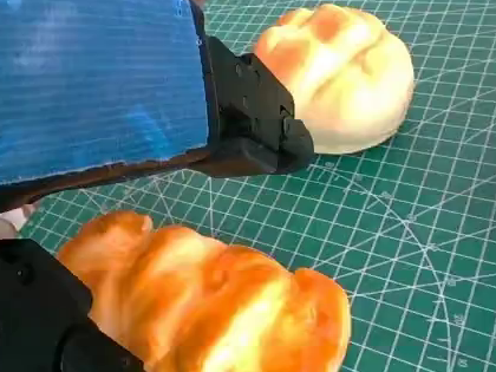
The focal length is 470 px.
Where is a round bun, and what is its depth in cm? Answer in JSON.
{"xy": [339, 72], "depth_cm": 19.7}
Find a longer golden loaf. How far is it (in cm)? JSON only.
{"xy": [222, 327], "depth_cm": 13.9}
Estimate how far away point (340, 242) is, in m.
0.196
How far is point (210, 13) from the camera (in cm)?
32.8
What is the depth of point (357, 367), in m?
0.165
